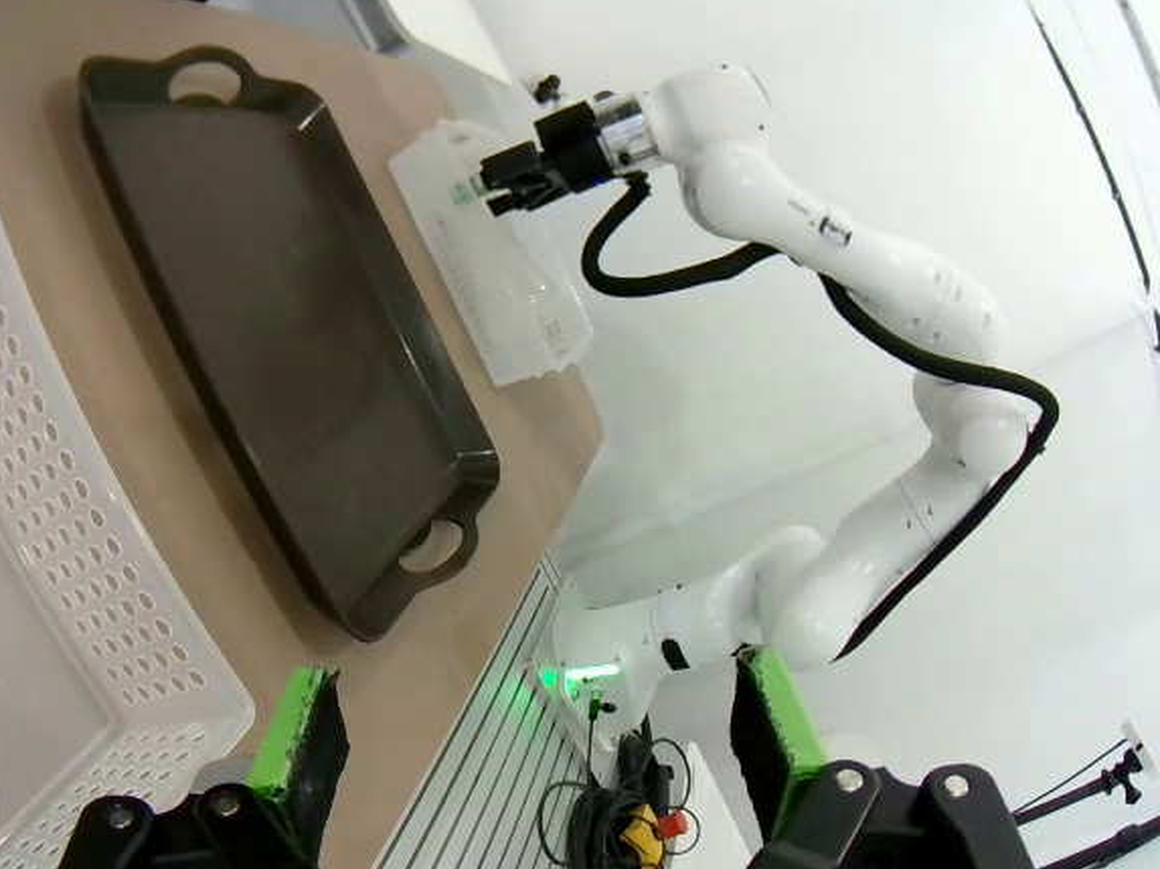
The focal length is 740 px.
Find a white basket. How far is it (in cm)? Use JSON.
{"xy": [515, 294], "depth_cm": 73.6}
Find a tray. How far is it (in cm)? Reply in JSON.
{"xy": [312, 351], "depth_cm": 50.4}
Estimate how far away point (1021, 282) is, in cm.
133.2
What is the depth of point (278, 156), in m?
0.534
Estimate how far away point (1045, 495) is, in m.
1.406
